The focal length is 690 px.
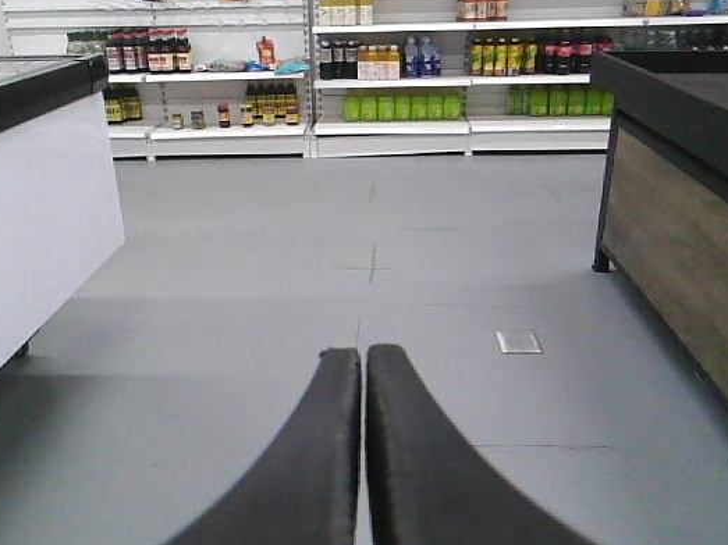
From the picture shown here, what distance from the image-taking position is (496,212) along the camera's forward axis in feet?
10.132

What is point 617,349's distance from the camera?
6.568 ft

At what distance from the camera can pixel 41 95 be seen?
144.8cm

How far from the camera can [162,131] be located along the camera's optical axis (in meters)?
4.071

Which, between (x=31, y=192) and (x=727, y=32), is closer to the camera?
(x=31, y=192)

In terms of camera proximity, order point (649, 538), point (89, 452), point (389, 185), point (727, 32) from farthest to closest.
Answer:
1. point (727, 32)
2. point (389, 185)
3. point (89, 452)
4. point (649, 538)

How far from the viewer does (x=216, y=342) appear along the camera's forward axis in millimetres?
2078

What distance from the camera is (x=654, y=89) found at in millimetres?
1697

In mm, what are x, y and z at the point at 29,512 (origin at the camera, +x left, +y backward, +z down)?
(692, -1467, 495)

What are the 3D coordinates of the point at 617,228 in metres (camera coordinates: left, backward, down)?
(-0.823, -2.258, -0.144)

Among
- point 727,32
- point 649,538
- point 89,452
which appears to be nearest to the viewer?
point 649,538

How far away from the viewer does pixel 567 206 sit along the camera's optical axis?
3.147 m

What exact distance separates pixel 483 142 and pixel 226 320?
227.0 cm

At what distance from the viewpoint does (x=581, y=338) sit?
81.21 inches

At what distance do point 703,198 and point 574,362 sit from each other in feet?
1.879

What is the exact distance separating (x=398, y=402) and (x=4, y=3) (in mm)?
4845

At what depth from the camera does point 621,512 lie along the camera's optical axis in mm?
1441

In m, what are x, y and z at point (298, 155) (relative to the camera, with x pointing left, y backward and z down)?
(0.392, -4.055, -0.700)

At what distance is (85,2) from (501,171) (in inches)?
105.71

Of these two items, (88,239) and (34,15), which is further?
(34,15)

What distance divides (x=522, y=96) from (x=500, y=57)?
32.2 centimetres

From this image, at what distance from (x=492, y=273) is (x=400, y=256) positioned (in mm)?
366

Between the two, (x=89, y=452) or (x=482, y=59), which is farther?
(x=482, y=59)
